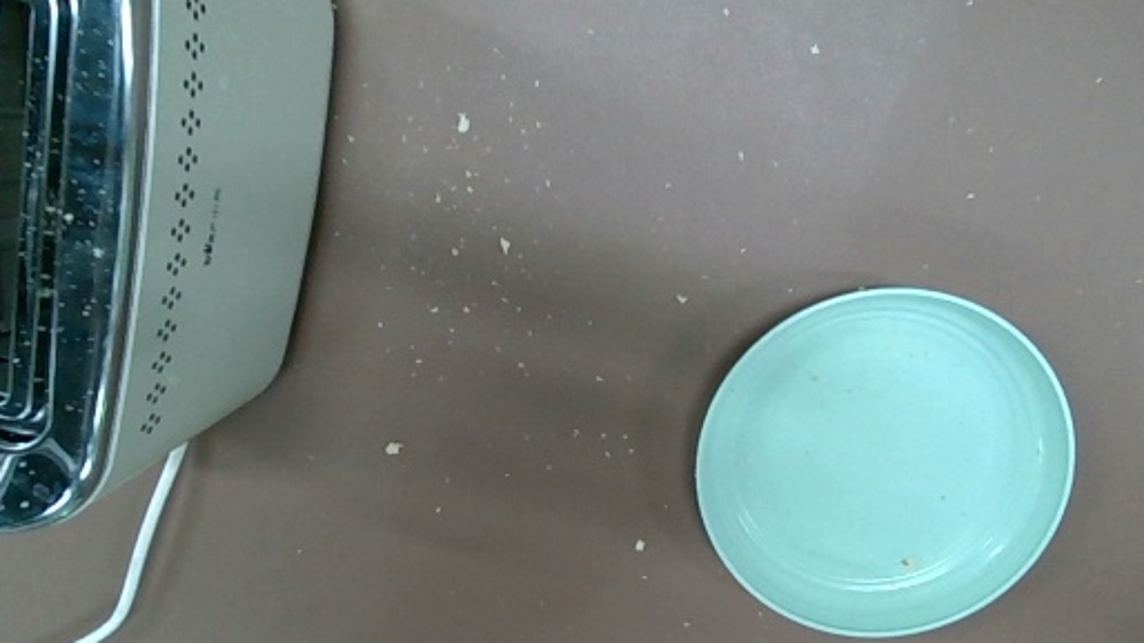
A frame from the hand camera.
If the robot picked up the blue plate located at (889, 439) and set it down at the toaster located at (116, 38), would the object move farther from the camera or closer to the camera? closer
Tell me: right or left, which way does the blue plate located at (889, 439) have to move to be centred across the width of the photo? left
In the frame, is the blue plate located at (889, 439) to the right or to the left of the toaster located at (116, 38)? right
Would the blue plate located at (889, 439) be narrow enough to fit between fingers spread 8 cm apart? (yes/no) no
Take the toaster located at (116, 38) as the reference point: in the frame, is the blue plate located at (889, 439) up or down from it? down
